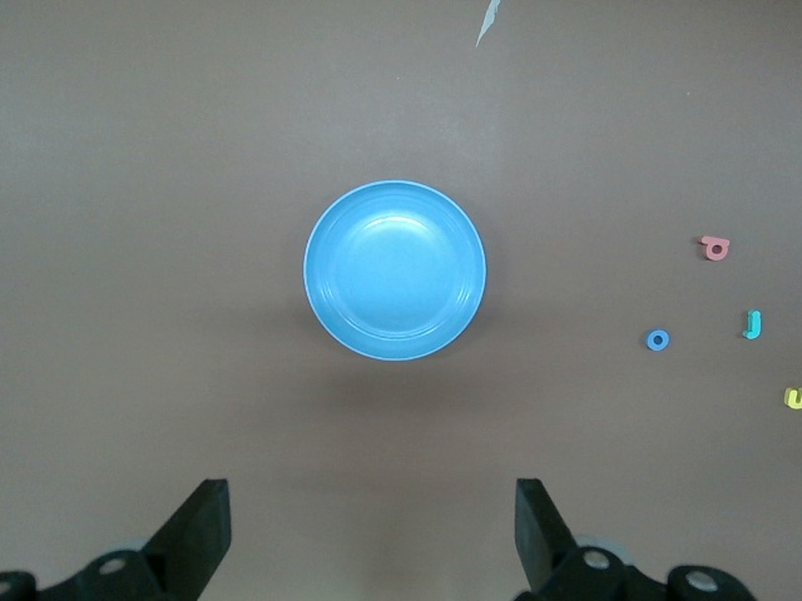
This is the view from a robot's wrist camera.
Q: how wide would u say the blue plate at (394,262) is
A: 19.7 cm.
